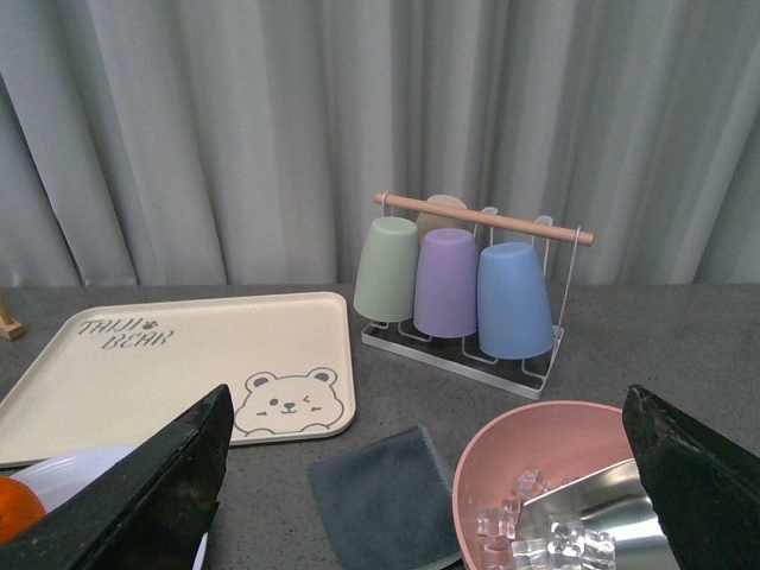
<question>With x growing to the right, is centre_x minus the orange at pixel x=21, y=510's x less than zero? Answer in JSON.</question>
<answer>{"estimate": "no"}</answer>
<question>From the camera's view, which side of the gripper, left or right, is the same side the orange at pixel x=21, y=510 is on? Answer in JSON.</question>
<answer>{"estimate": "left"}</answer>
